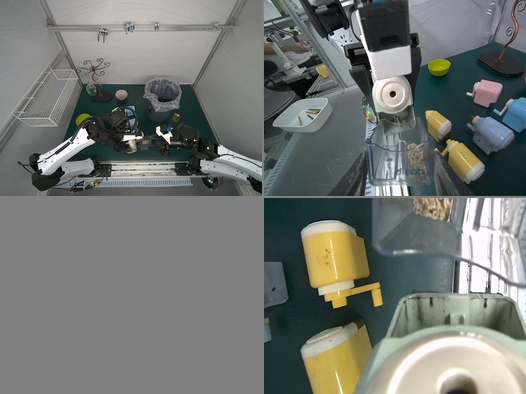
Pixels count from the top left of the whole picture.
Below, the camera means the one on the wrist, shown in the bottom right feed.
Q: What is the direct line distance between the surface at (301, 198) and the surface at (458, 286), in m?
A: I'd say 0.244 m.
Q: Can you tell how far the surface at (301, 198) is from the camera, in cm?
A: 33.4 cm or so.
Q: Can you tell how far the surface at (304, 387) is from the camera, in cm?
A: The depth is 35.2 cm.
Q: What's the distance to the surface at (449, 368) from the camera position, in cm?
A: Estimated at 6.5 cm.
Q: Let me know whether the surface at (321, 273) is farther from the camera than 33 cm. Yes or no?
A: No.
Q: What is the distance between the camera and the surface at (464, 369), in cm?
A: Somewhere near 6.4 cm.
